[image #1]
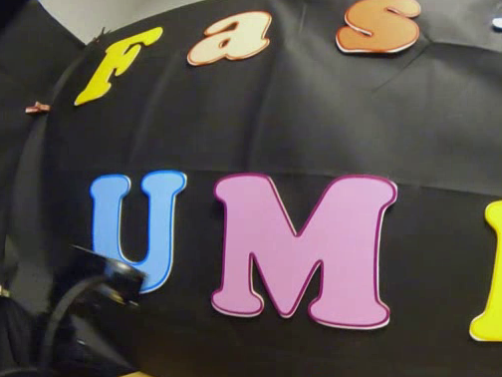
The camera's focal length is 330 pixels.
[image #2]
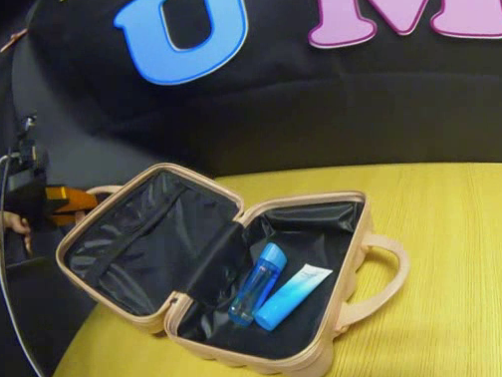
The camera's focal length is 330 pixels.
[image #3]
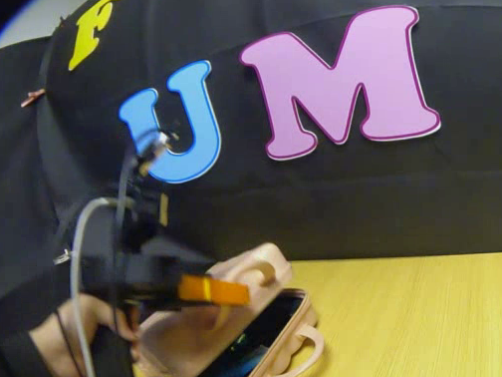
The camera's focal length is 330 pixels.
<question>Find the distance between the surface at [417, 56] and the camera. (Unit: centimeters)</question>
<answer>about 46.9 cm</answer>
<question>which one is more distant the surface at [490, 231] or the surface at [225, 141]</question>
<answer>the surface at [225, 141]</answer>
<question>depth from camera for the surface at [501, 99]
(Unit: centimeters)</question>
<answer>about 41.5 cm</answer>
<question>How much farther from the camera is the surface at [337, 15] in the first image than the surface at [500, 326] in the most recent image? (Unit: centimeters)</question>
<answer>37.7 cm</answer>
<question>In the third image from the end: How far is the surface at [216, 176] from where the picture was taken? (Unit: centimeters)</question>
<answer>about 65.5 cm</answer>
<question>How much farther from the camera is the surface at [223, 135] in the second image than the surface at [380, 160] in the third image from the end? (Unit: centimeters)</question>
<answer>23.1 cm</answer>
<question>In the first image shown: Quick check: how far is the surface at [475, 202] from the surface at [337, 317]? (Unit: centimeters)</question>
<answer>about 34.3 cm</answer>
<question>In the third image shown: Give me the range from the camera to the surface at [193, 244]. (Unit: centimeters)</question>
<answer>about 98.4 cm</answer>
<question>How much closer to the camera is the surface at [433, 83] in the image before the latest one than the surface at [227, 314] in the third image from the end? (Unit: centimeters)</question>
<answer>12.0 cm</answer>
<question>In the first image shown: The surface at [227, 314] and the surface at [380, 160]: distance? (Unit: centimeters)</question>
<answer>about 45.2 cm</answer>
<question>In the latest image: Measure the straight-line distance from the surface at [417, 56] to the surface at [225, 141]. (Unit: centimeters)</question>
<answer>about 44.6 cm</answer>
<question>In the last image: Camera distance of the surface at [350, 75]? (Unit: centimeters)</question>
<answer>about 53.9 cm</answer>
